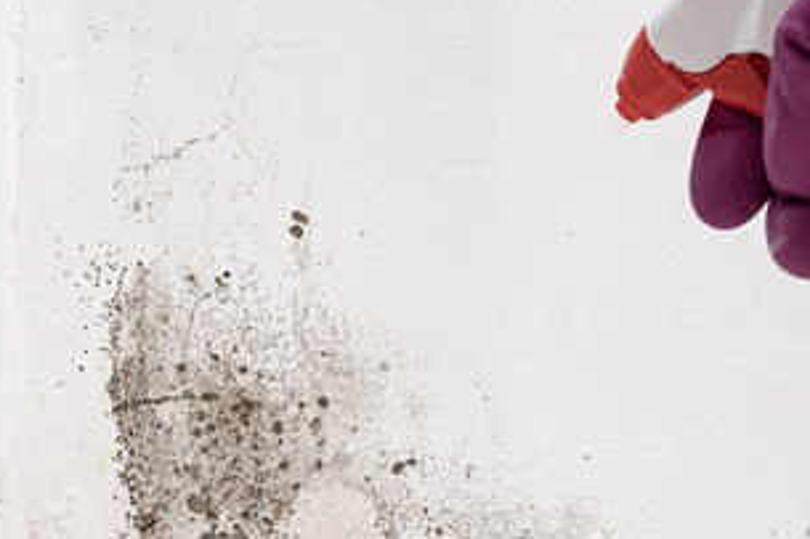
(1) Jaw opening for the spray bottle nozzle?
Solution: It measures about 2.3 cm.
